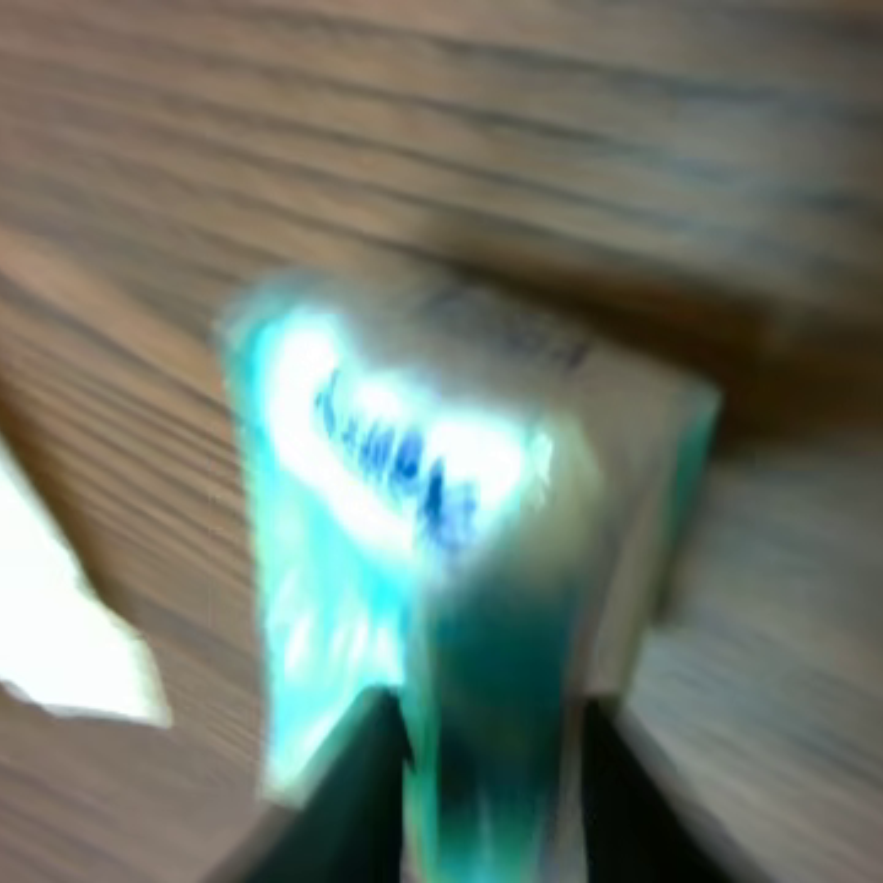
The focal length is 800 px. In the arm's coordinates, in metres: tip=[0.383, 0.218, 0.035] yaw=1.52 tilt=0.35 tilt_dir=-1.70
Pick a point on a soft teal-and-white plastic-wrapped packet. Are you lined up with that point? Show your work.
Soft teal-and-white plastic-wrapped packet: pixel (474, 445)
Going straight down, the gripper lands at: (513, 727)
Offset right in the image ≈ -0.012 m
Offset up in the image ≈ 0.028 m
Image right, in the arm's axes = (cos(yaw), sin(yaw)) = (cos(1.52), sin(1.52)) = (0.051, 0.999)
Image up, in the arm's axes = (-sin(yaw), cos(yaw)) = (-0.999, 0.051)
Move = offset right × image right + offset up × image up = -0.012 × (0.051, 0.999) + 0.028 × (-0.999, 0.051) = (-0.029, -0.011) m
New position = tip + move = (0.383, 0.218) + (-0.029, -0.011) = (0.354, 0.207) m
Length of the move = √((-0.029)² + (-0.011)²) = 0.031 m
Lined up (within 0.02 m)? 0.031 ≥ 0.02, so no
